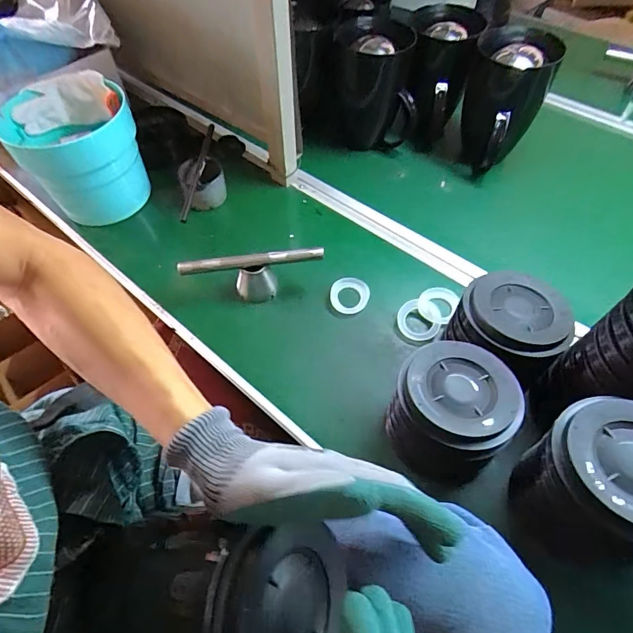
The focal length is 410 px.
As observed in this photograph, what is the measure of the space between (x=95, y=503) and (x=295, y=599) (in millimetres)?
191

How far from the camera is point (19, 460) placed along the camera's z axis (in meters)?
0.293

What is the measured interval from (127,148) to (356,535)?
0.669 metres

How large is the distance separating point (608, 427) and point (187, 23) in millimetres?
851

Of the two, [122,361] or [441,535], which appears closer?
[441,535]

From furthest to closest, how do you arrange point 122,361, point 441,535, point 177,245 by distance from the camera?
point 177,245 → point 122,361 → point 441,535

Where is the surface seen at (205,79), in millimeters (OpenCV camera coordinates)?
(-211, -449, 776)

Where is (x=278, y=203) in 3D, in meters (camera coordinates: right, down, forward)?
(-0.069, -0.206, 0.744)

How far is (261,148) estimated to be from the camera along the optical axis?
79.8 centimetres

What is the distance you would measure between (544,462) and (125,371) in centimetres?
39.6

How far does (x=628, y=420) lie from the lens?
362 mm

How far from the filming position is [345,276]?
63.5 cm

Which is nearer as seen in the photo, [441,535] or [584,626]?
[441,535]

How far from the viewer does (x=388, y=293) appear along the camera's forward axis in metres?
0.600

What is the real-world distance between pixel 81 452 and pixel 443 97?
0.773 m

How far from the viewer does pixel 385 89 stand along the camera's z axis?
2.462 feet

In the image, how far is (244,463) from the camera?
0.254 meters

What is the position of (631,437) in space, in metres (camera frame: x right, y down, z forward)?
(0.271, 0.104, 0.356)

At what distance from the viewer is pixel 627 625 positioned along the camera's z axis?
0.396 metres

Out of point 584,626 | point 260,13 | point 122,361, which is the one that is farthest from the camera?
point 260,13

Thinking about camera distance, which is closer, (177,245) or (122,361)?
(122,361)

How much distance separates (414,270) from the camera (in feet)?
2.071

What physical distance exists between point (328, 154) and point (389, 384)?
1.723ft
